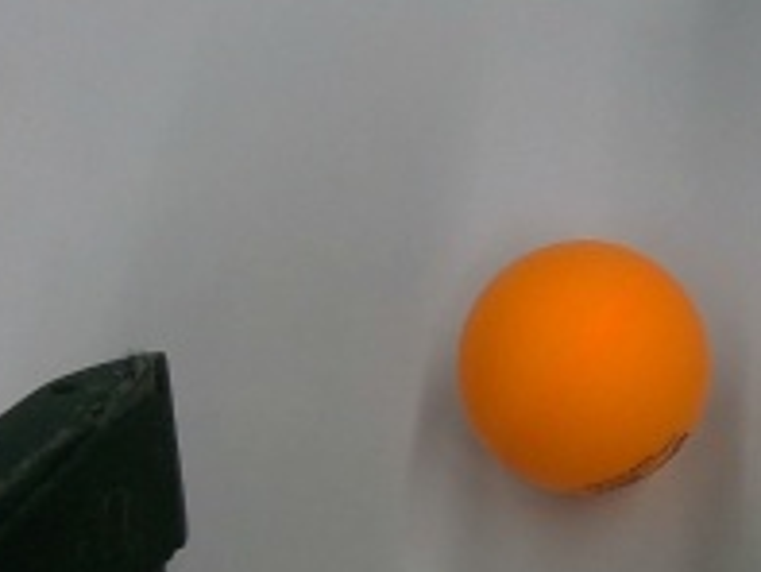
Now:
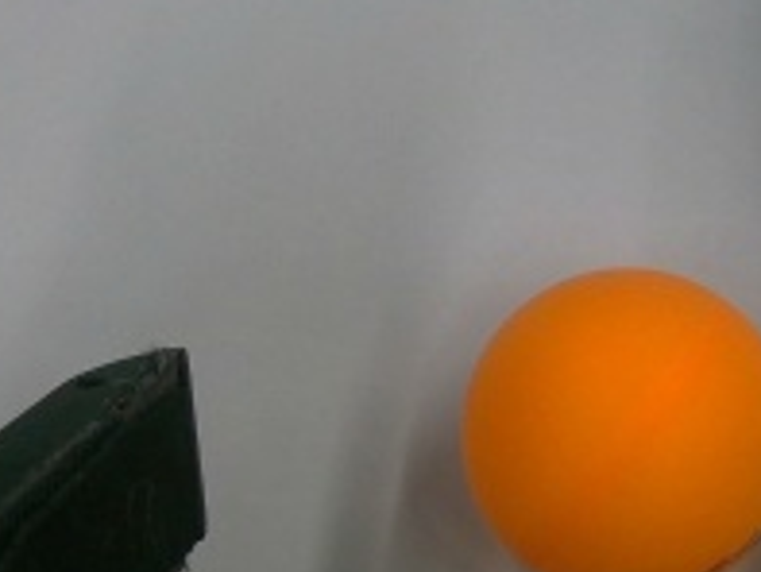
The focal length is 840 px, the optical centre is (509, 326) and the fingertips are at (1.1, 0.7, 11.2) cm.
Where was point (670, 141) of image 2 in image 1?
[631, 133]
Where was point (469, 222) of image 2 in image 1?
[465, 209]
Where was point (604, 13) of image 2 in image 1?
[580, 23]
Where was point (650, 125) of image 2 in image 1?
[616, 120]
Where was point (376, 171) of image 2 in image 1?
[389, 169]
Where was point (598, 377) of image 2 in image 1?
[548, 325]
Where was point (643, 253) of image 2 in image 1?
[605, 227]
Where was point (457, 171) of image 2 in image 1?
[456, 167]
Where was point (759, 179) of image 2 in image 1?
[705, 164]
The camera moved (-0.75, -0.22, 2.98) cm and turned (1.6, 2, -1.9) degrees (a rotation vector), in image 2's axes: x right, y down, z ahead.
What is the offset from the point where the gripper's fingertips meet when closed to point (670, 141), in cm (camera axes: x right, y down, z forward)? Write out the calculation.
Match in image 1: (631, 133)
Lens distortion: small
Corrected for the turn = (631, 133) rotated by (-1.6, -2, 1.9) degrees = (606, 162)
Disparity in x = 606 − 670 = -64 px
Pixels from centre = 606 − 509 = 97 px
Depth = (focal length × move right − pixels from centre × move ahead) ÷ disparity = (840 × (-0.75) − 97 × 2.98) ÷ (-64) = (-630 − 289.06) ÷ (-64) = -919.06 ÷ (-64) = 14.4 cm
Right of the camera = (x − centre x) × depth ÷ focal length = (670 − 509) × 14.4 ÷ 840 = 2.8 cm
Down from the camera = (y − centre y) × depth ÷ focal length = (141 − 326) × 14.4 ÷ 840 = -3.2 cm
From the fingertips = (right, down, depth) − fingertips = (2.8, -3.2, 14.4) − (1.1, 0.7, 11.2) = (1.7, -3.9, 3.2) cm
Would closing now pinch that exact spot? no
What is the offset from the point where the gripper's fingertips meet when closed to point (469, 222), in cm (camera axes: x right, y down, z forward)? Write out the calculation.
Match in image 1: (465, 209)
Lens distortion: small
Corrected for the turn = (465, 209) rotated by (-1.6, -2, 1.9) degrees = (439, 231)
Disparity in x = 439 − 469 = -30 px
Pixels from centre = 439 − 509 = -70 px
Depth = (focal length × move right − pixels from centre × move ahead) ÷ disparity = (840 × (-0.75) − (-70) × 2.98) ÷ (-30) = (-630 − (-208.6)) ÷ (-30) = -421.4 ÷ (-30) = 14.0 cm
Right of the camera = (x − centre x) × depth ÷ focal length = (469 − 509) × 14.0 ÷ 840 = -0.7 cm
Down from the camera = (y − centre y) × depth ÷ focal length = (222 − 326) × 14.0 ÷ 840 = -1.7 cm
From the fingertips = (right, down, depth) − fingertips = (-0.7, -1.7, 14.0) − (1.1, 0.7, 11.2) = (-1.8, -2.4, 2.8) cm
Would closing now pinch that exact spot? no
